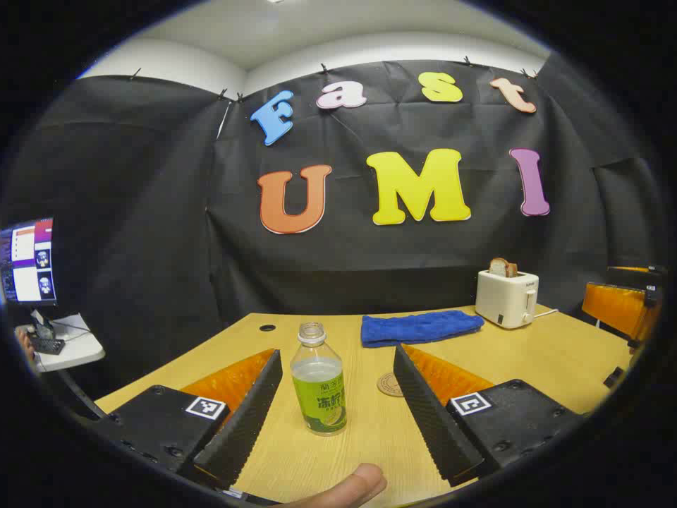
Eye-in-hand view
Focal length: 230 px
Check: pixel (471, 149) nearer than 1000mm to camera?

Yes.

Check: pixel (412, 204) nearer than 530mm to camera?

No.

Check: pixel (431, 200) nearer than 1000mm to camera?

Yes.

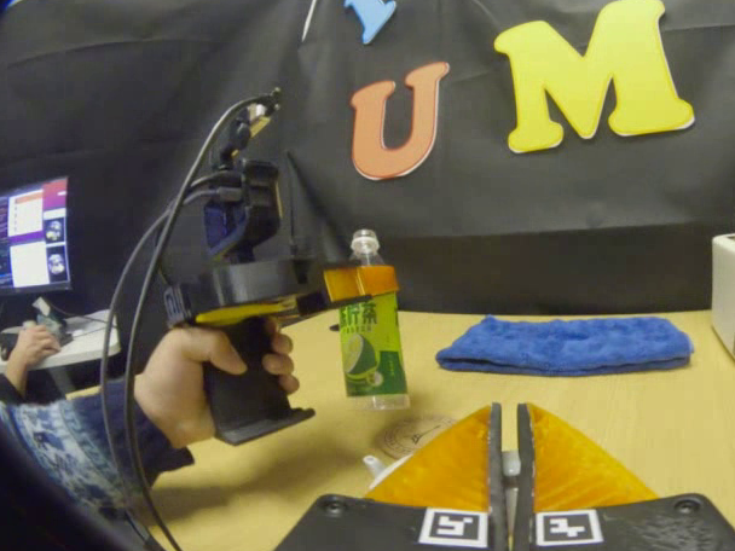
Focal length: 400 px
Check: pixel (513, 278) nearer than 400mm to camera?

No.

Check: pixel (429, 413) nearer than 230mm to camera?

No.

Check: pixel (549, 243) nearer than 300mm to camera?

No.

